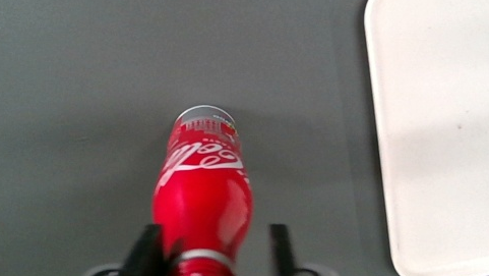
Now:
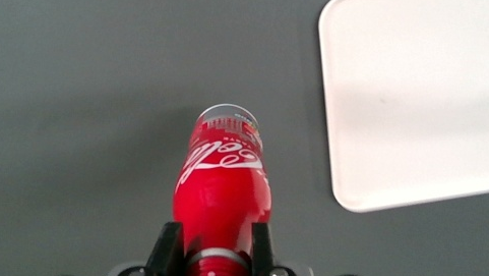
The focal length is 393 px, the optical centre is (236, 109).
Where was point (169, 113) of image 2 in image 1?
[148, 159]
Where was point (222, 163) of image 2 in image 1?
moved
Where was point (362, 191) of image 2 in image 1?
[433, 257]
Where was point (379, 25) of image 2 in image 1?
[453, 16]
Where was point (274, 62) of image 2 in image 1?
[300, 77]
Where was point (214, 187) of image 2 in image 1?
moved
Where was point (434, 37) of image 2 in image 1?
out of view
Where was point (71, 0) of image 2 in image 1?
out of view
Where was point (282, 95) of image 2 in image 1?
[312, 125]
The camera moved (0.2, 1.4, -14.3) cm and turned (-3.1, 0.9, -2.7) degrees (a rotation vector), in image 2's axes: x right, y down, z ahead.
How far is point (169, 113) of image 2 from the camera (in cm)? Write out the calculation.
Same point in image 1: (148, 159)
Lens distortion: small
Corrected for the turn = (148, 159) rotated by (3.1, -0.9, 2.7) degrees = (140, 133)
Shift in x = 140 − 169 = -29 px
Pixels from centre = 140 − 236 = -96 px
Depth = (focal length × move right − pixels from centre × move ahead) / shift = (393 × 0.2 − (-96) × (-14.3)) / (-29) = (78.6 − 1372.8) / (-29) = -1294.2 / (-29) = 44.6 cm
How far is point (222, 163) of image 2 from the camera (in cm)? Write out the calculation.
Same point in image 1: it moved, so can't triangulate
Depth by eye ≈ 18.5 cm
